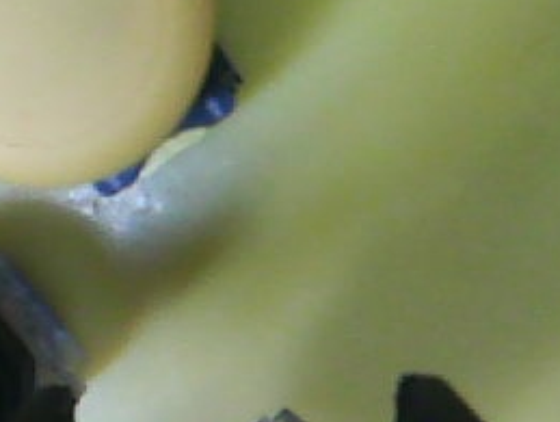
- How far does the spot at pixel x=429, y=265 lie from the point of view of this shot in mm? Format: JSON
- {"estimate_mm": 196}
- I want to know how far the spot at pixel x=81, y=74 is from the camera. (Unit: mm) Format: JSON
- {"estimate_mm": 120}
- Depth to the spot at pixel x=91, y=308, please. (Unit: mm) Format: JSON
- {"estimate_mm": 195}
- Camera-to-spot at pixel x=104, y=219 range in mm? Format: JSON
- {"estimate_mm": 194}
